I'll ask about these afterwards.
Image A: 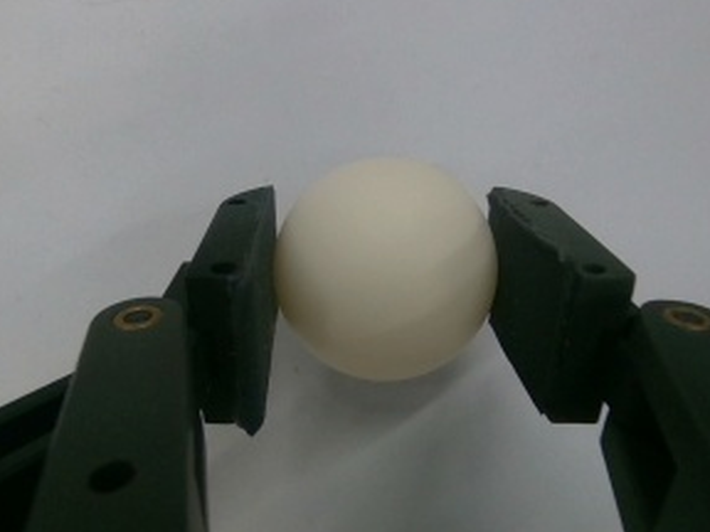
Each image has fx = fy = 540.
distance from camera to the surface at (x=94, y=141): 13 centimetres
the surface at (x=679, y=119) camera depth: 14 centimetres
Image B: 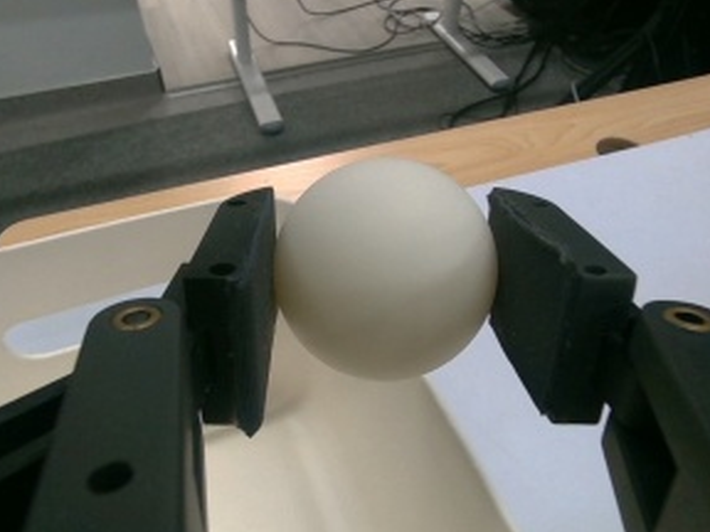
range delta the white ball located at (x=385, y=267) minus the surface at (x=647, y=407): 2 centimetres
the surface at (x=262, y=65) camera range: 187 centimetres
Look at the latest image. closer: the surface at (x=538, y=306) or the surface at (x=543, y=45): the surface at (x=538, y=306)
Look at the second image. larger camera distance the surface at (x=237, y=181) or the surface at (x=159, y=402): the surface at (x=237, y=181)
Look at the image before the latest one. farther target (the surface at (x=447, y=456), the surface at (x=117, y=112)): the surface at (x=117, y=112)
